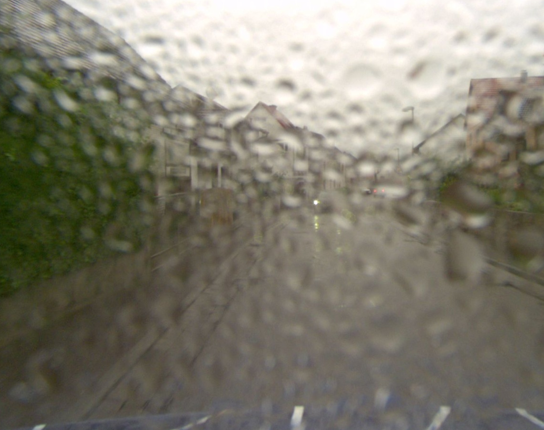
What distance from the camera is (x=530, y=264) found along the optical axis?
903 cm

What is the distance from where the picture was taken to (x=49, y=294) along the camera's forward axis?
5.17 m

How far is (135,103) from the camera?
47.1 feet

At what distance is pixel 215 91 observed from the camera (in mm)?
28453

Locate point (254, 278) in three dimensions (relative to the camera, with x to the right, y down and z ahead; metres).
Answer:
(-0.28, 1.20, 8.32)

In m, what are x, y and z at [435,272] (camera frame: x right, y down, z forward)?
(3.37, 1.17, 8.70)

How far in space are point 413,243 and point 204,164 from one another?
12182 mm

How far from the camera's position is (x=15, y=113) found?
16.0 ft

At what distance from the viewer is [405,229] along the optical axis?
17.9 m

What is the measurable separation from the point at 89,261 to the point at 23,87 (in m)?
2.25

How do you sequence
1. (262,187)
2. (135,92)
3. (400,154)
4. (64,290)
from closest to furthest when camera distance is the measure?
1. (64,290)
2. (135,92)
3. (262,187)
4. (400,154)

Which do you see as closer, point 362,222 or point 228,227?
point 228,227

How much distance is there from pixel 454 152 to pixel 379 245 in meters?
51.3

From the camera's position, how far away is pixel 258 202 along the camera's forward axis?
78.2 feet

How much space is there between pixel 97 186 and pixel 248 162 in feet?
83.3

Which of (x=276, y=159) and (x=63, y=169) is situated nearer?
(x=63, y=169)

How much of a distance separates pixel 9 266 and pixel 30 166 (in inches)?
38.9

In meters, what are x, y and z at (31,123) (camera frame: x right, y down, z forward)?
(-2.73, -1.06, 5.11)

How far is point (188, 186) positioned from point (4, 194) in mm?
15570

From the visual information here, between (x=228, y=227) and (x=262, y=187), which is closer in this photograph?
(x=228, y=227)

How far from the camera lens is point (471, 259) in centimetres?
993

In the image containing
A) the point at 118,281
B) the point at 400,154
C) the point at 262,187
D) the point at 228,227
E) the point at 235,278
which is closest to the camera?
the point at 118,281

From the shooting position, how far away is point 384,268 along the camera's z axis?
909 centimetres
